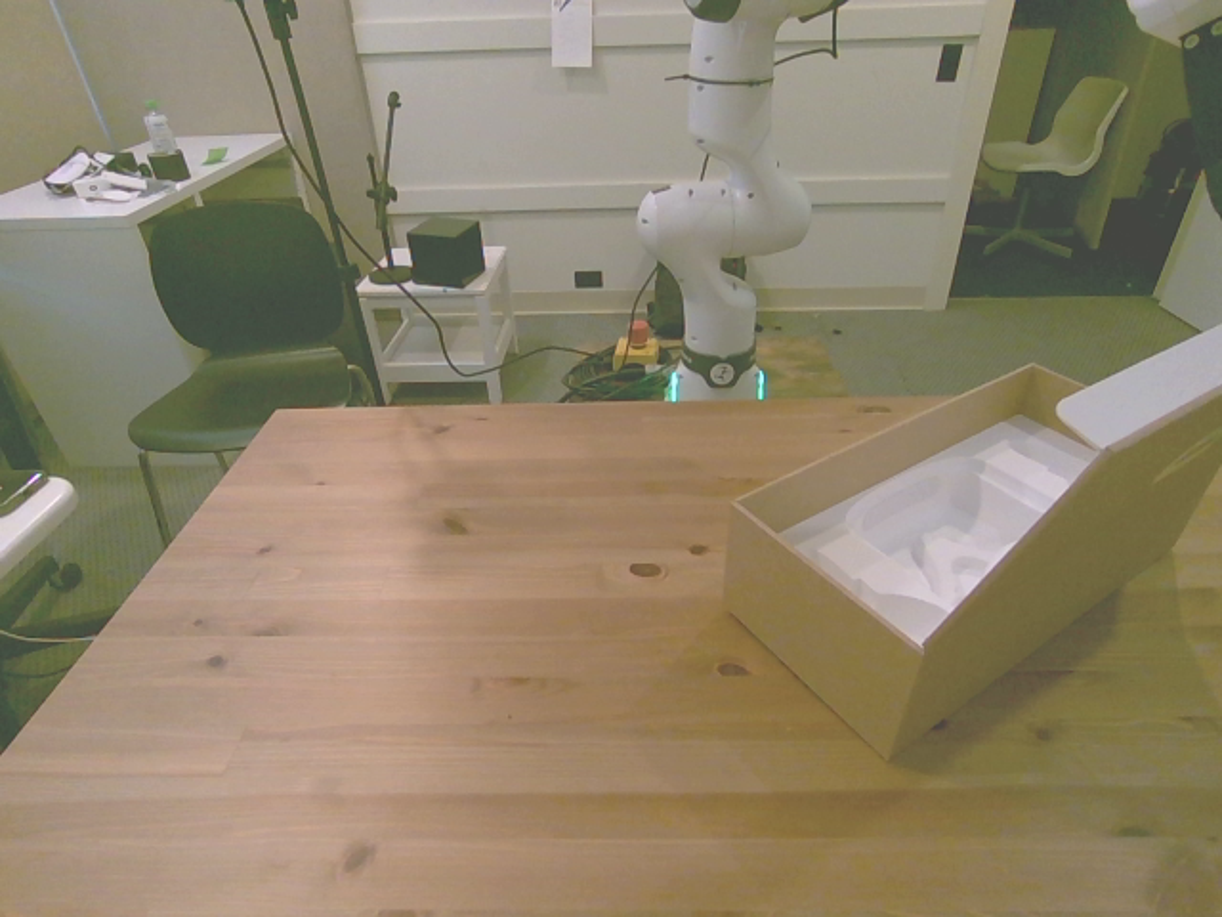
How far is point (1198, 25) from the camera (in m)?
0.393
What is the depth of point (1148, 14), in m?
0.388
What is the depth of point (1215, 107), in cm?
39.8
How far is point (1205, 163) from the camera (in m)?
0.407
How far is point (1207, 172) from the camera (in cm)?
40.7
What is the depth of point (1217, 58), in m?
0.393
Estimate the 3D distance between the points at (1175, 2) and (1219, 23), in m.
0.033
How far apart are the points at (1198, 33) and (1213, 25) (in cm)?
0.7
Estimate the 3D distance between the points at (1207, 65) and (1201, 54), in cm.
0.7
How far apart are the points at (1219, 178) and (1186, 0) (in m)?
0.092
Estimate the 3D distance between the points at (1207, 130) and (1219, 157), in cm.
1.6
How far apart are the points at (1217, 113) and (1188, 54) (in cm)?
3.6
